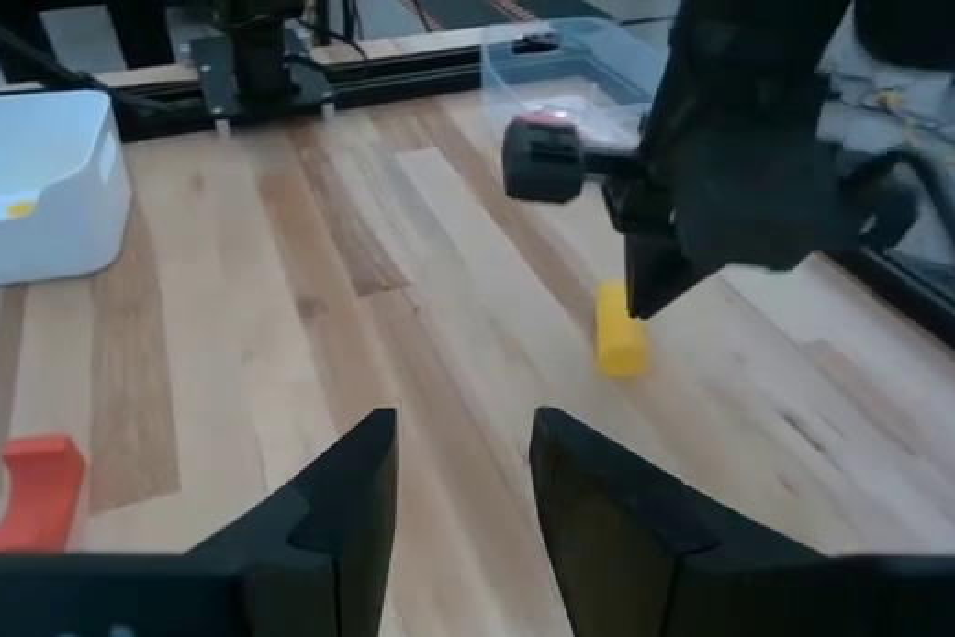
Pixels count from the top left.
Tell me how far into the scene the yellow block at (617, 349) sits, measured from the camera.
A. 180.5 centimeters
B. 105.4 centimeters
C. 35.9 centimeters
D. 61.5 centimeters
C
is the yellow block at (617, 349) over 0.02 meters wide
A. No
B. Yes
B
